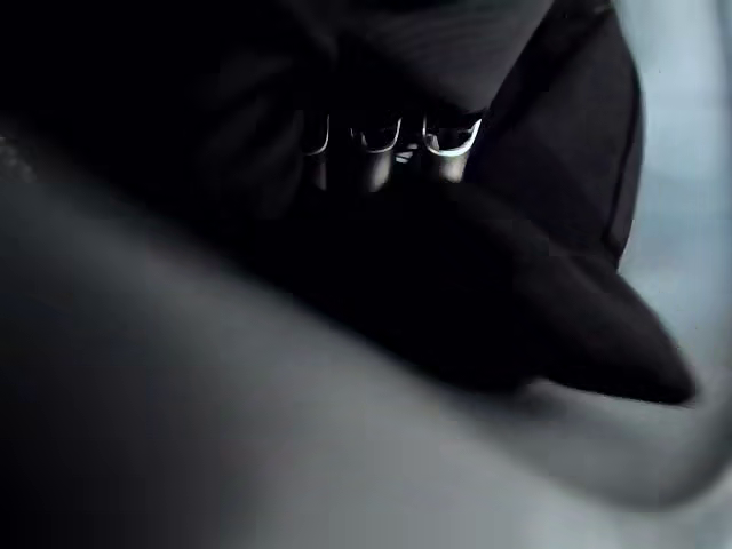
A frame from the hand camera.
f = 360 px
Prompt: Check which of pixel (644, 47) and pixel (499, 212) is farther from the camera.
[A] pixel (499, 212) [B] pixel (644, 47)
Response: [B]

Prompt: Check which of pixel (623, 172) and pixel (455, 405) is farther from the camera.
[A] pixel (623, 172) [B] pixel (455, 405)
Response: [A]

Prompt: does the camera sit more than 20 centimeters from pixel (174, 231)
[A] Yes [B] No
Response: [B]

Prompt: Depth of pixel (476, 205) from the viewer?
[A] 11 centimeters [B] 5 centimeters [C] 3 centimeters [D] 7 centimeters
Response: [A]

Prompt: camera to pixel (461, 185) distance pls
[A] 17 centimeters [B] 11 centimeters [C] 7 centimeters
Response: [B]

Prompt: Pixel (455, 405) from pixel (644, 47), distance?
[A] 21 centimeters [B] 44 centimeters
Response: [A]

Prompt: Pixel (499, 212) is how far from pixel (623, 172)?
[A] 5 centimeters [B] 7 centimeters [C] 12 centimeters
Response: [C]

